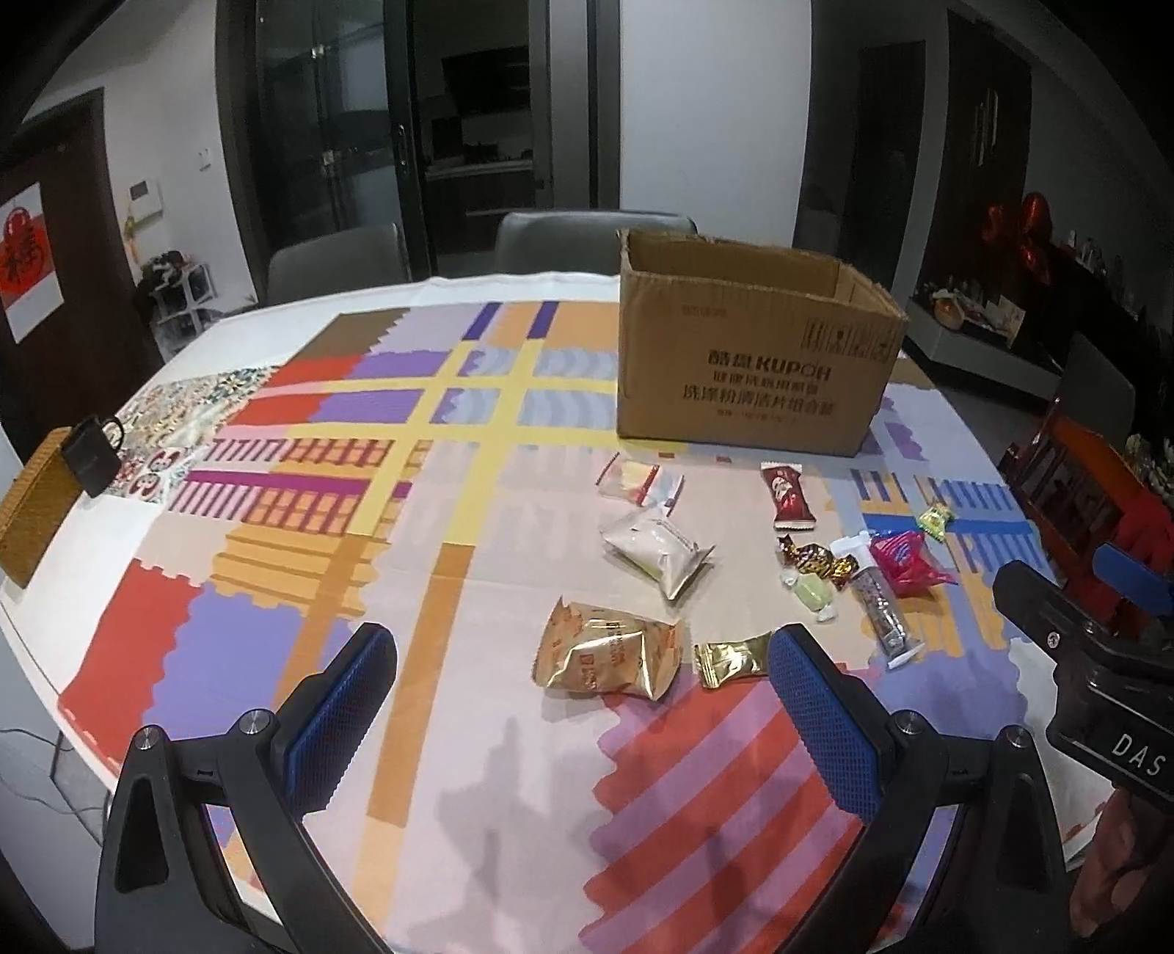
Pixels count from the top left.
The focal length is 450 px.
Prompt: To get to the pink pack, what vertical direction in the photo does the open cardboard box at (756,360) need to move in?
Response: Down.

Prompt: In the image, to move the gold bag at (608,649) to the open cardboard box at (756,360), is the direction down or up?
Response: Up.

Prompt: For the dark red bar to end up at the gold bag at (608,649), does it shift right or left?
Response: Left.

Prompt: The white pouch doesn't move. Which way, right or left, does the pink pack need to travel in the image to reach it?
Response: Left.

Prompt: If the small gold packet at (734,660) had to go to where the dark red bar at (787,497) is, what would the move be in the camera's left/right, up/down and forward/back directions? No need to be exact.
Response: 7 centimeters right / 9 centimeters up / 8 centimeters forward.

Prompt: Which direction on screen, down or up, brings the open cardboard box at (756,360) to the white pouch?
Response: Down.

